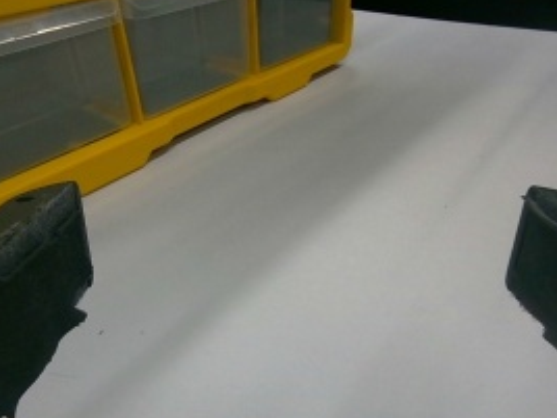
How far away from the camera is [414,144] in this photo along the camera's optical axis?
332 millimetres

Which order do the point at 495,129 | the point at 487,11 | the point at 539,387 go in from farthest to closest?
the point at 487,11
the point at 495,129
the point at 539,387

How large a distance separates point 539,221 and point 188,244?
18.8cm

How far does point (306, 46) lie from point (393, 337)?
1.032 ft

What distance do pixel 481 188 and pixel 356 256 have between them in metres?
0.106

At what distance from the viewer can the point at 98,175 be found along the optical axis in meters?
0.285

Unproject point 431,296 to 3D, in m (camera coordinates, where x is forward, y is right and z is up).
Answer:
(0.210, 0.071, -0.041)

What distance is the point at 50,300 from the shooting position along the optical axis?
0.078 m

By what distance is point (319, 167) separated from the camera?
0.308 meters

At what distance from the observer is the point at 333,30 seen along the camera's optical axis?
44.9 centimetres

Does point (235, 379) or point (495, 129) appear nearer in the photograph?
point (235, 379)

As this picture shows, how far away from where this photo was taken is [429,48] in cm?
52.2

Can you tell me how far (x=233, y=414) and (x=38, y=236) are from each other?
0.376 feet

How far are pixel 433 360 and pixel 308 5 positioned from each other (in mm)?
333

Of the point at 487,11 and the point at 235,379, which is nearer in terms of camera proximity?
the point at 235,379

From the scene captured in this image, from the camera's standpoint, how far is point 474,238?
0.802 feet

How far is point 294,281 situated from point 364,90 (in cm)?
25.7

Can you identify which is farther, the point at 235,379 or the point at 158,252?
the point at 158,252

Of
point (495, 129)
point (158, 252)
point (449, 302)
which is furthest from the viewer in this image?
point (495, 129)

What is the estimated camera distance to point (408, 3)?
0.709 metres

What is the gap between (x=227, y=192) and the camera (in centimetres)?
28.4

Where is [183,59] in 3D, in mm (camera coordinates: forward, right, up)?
(321, -67, 106)

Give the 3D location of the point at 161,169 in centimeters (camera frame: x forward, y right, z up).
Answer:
(30.9, -8.1, 2.7)
